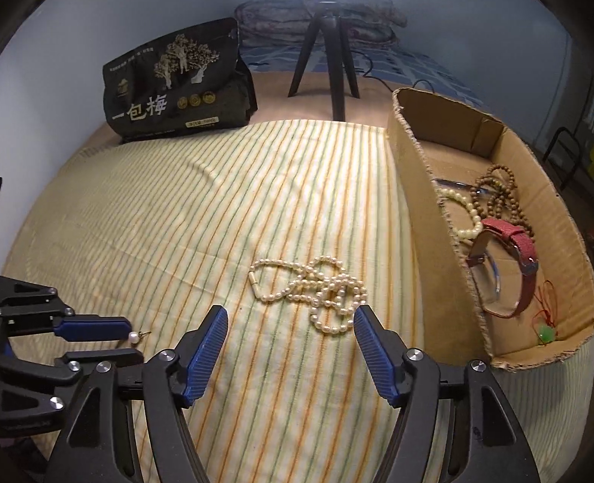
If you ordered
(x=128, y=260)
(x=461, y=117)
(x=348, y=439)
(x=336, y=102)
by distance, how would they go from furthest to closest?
(x=336, y=102), (x=461, y=117), (x=128, y=260), (x=348, y=439)

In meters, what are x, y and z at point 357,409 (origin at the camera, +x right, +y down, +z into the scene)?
(0.034, 0.092, 0.101)

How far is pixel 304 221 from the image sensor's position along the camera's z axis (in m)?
0.173

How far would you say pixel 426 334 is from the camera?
0.388 ft

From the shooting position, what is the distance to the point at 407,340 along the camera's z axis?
0.399 feet

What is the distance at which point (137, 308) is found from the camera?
137 millimetres

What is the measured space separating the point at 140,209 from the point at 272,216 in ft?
0.454

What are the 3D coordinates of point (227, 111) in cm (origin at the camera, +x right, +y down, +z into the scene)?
(-8.4, -15.9, 24.6)

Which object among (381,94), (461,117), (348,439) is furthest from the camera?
(381,94)

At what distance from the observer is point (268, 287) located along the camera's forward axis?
14.4 cm

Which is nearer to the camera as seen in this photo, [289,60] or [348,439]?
[348,439]

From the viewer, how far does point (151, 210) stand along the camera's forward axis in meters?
0.190

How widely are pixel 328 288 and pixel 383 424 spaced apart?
9.2 cm

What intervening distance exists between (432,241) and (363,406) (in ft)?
0.328

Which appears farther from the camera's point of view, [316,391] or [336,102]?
[336,102]

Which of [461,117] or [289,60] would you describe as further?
[289,60]

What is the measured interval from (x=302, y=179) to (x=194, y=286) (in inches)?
4.94

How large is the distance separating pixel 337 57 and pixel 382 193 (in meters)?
0.196

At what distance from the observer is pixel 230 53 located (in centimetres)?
19.5

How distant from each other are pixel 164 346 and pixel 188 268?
59 mm

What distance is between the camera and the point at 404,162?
167mm

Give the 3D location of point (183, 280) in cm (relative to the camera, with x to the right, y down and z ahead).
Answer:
(-8.0, 2.7, 14.9)

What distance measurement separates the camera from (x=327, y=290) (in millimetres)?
140
